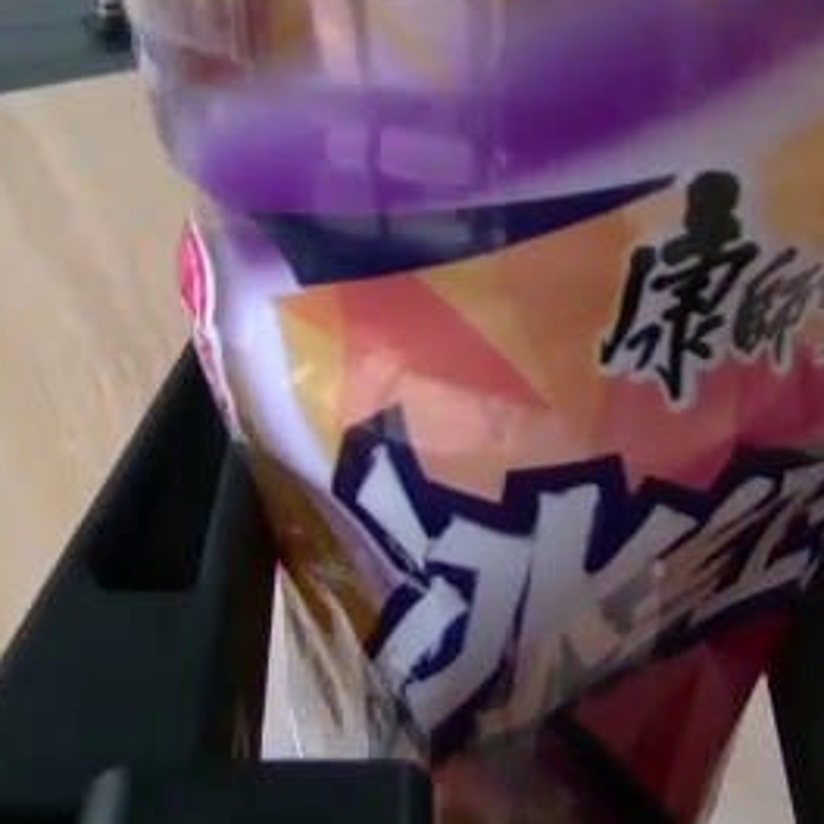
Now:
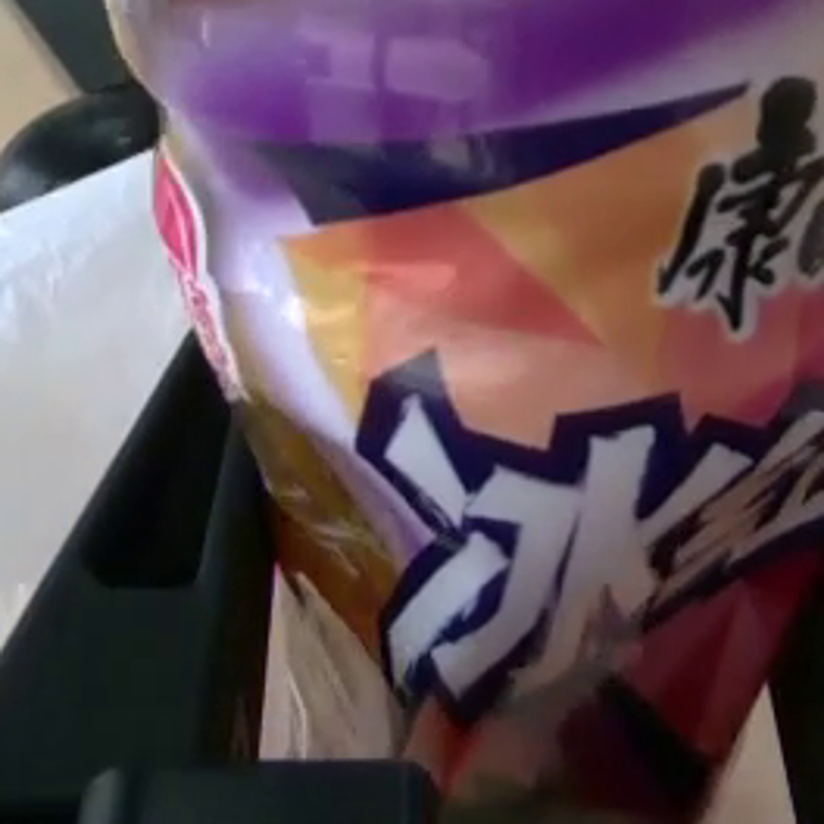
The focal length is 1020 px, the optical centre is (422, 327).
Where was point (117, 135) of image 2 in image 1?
hidden
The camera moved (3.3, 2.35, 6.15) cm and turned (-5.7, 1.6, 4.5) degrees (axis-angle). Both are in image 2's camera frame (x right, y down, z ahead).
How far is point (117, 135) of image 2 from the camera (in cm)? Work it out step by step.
Same point in image 1: hidden, so can't triangulate
Depth by eye ≈ 27.5 cm
